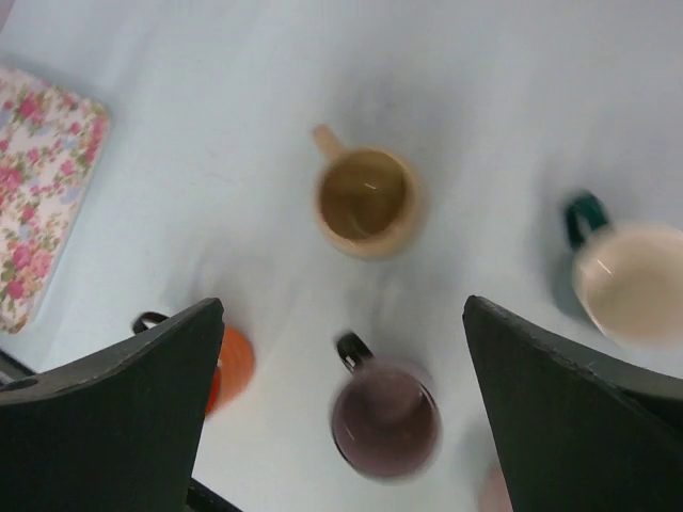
(1) What is the depth value of the purple mug seen at column 386, row 427?
(A) 406 millimeters (B) 185 millimeters
Solution: (A) 406 millimeters
(2) Distance of the point at column 271, row 277 from the lens?
(A) 444 millimeters (B) 230 millimeters
Solution: (A) 444 millimeters
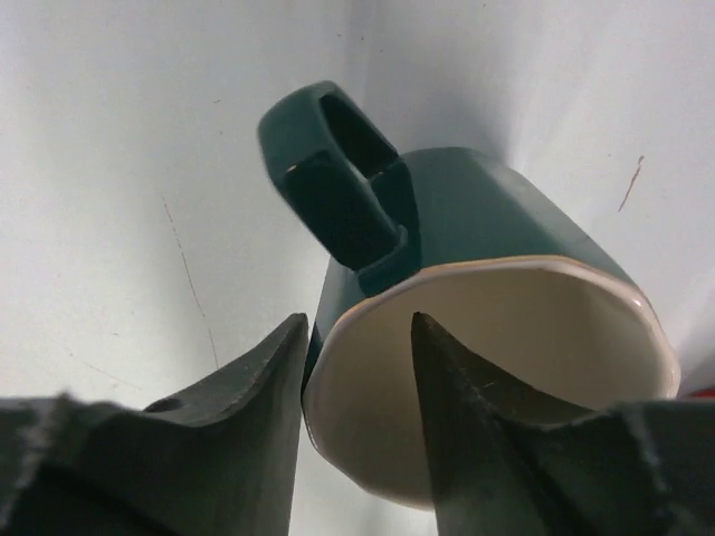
(3) What is the depth value of the mug seen at column 492, row 212?
(A) 100 millimeters (B) 56 millimeters (C) 178 millimeters (D) 32 millimeters
Solution: (A) 100 millimeters
(4) Distance of the handle seen at column 335, row 190 from the lens?
(A) 190 millimeters (B) 393 millimeters (C) 92 millimeters
Solution: (C) 92 millimeters
